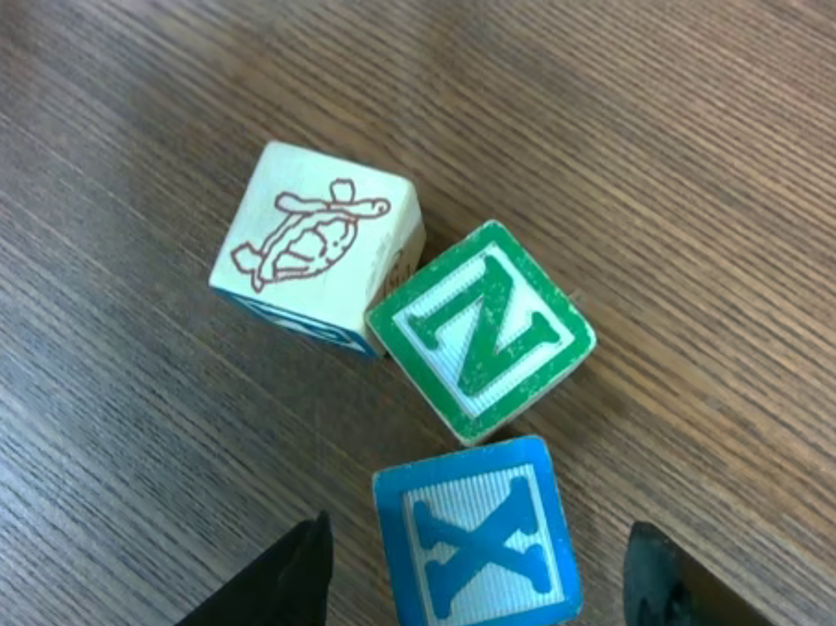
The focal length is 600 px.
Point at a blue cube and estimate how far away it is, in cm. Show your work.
Location: (486, 580)
Edge pixels: (390, 566), (566, 525)
Size in pixels = √((566 - 390)² + (566 - 525)²) = 181 px
Actual size ≈ 2.9 cm
Depth = focal length · actual size / size in pixels = 600 · 2.9 / 181 = 9.6 cm
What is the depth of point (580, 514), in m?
0.13
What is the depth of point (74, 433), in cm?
13.2
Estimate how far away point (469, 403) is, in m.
0.10
